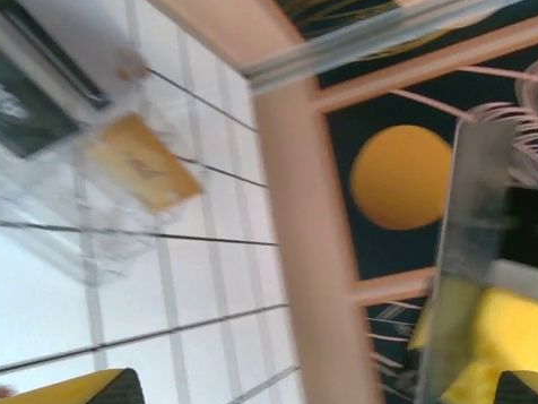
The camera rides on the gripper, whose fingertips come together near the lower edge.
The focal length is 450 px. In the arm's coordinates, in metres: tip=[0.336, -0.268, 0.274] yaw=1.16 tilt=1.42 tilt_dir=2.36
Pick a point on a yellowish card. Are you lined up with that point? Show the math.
Yellowish card: at (145, 163)
Where the gripper would land, going straight down: left of the picture
Error right in the picture ~ 0.077 m
Error up in the picture ~ 0.230 m
Picture right, in the arm's axes = (cos(yaw), sin(yaw)) = (cos(1.16), sin(1.16)) = (0.399, 0.917)
Picture up, in the arm's axes = (-sin(yaw), cos(yaw)) = (-0.917, 0.399)
Move = error right * picture right + error up * picture up = 0.077 * (0.399, 0.917) + 0.230 * (-0.917, 0.399) = (-0.180, 0.162) m
Target = tip + move = (0.336, -0.268) + (-0.180, 0.162) = (0.156, -0.106) m
Distance to move = sqrt((-0.180)**2 + 0.162**2) = 0.242 m
Lined up (within 0.02 m)? 0.242 >= 0.02, so no
